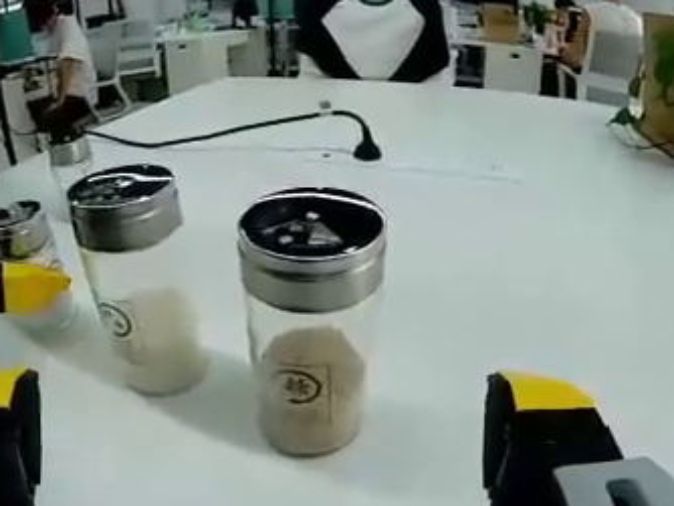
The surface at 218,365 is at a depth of 24.3 cm.
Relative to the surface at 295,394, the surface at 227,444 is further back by 3.1 cm.
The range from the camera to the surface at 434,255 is 35.2 cm.
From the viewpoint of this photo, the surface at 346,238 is 14.1 cm away.
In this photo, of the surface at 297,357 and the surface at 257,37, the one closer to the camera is the surface at 297,357.
